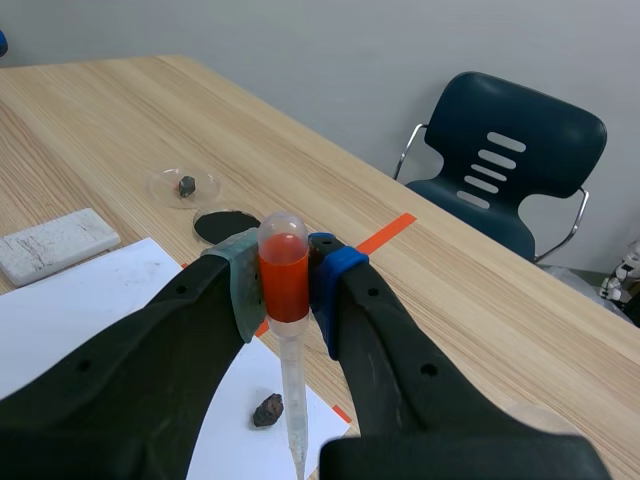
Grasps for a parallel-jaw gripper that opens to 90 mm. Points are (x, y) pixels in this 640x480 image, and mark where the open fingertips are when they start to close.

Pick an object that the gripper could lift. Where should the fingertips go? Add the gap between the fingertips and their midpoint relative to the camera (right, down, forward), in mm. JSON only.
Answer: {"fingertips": [[170, 186], [203, 193]], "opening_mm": 44, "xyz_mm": [-187, -64, 524]}

